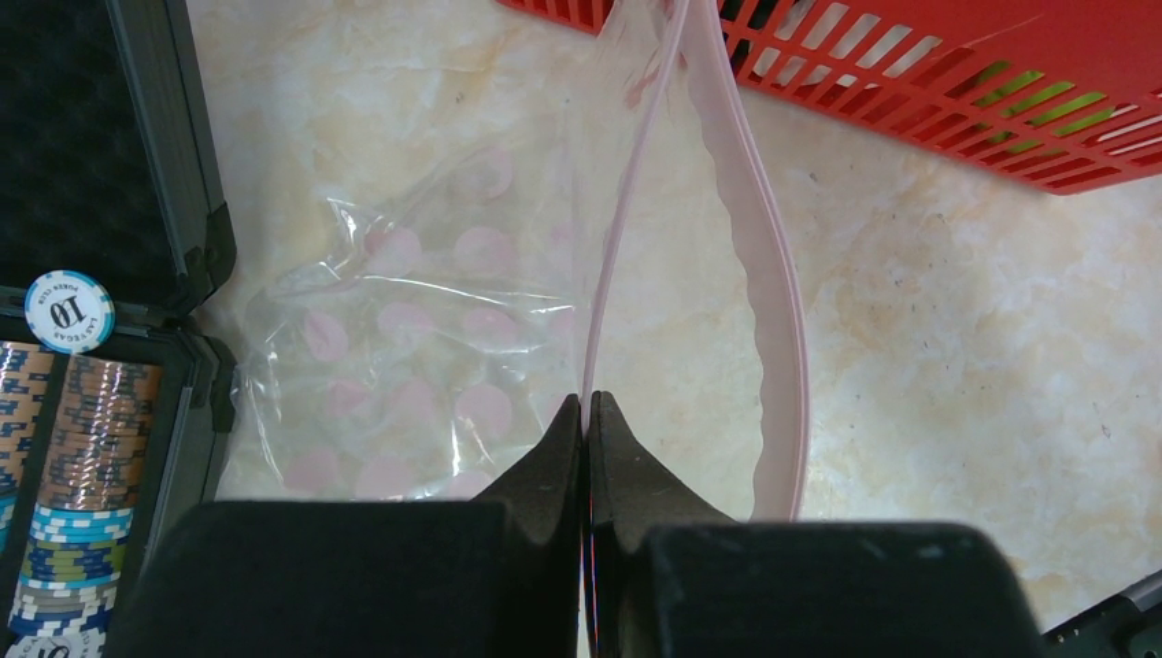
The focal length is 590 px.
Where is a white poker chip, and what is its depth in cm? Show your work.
Pixel: (66, 302)
Edge pixels: (26, 298), (113, 327)
Apparent span = √((113 - 26)² + (327 - 298)²) = 92 px
Physical span ≈ 4.1 cm
Distance = focal length · physical span / apparent span = 590 · 4.1 / 92 = 26.3 cm
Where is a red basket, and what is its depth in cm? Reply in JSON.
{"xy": [1010, 82], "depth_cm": 27.8}
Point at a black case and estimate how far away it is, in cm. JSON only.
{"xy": [114, 213], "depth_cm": 27.8}
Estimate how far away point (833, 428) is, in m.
0.352
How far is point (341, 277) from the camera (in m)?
0.347
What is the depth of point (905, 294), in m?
0.363
